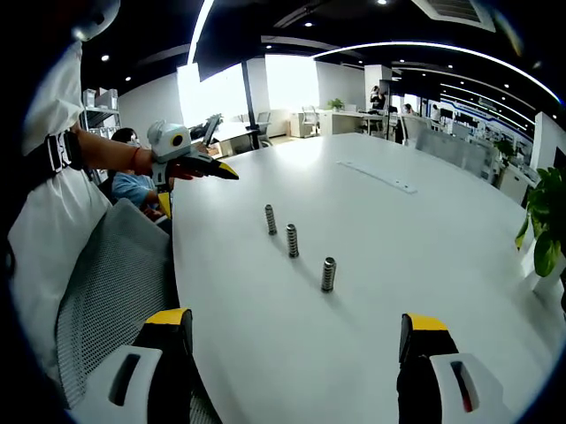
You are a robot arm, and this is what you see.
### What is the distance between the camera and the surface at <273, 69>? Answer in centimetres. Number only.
349

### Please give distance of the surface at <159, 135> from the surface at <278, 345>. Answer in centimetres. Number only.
38

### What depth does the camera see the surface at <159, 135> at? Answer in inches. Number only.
10

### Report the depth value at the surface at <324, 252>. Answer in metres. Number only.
0.30

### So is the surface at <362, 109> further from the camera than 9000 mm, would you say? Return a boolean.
False

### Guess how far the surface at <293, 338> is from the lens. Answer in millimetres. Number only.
190

